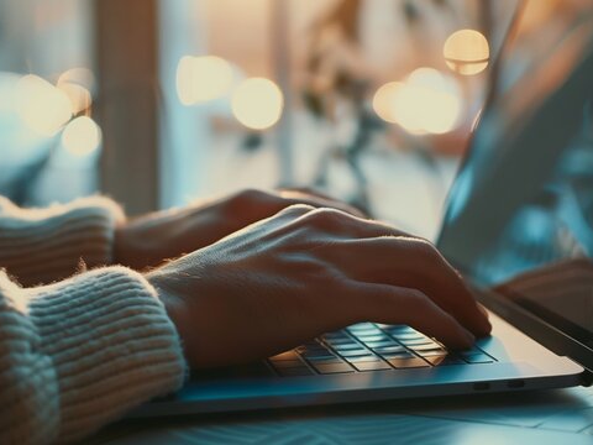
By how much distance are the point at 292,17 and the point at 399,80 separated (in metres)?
0.31

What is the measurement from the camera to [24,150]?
2.14 m

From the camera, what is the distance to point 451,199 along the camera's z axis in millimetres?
974

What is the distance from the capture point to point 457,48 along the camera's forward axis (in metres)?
2.05

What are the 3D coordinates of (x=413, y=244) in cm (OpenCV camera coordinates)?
(8, 1, 56)

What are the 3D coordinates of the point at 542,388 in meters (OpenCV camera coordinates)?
(0.14, 0.10, 0.49)

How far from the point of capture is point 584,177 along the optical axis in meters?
0.64

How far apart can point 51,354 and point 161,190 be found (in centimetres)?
167

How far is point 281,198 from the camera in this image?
754mm

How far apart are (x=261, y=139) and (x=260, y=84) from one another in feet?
0.45

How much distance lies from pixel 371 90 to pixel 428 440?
1.67 metres

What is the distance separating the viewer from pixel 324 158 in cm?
207

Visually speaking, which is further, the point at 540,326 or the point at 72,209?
the point at 72,209

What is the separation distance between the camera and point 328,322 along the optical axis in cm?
52

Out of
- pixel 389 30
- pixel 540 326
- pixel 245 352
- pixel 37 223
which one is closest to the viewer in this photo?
pixel 245 352

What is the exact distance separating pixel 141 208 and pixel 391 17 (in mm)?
759

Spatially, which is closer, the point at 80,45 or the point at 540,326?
the point at 540,326

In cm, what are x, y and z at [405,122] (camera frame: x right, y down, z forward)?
(27, -24, 206)

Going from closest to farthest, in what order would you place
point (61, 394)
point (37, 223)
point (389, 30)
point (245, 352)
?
point (61, 394) → point (245, 352) → point (37, 223) → point (389, 30)

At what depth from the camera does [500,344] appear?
1.87 ft

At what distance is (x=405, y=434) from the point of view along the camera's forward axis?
421 millimetres

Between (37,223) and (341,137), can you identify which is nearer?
(37,223)

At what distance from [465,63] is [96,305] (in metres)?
1.74
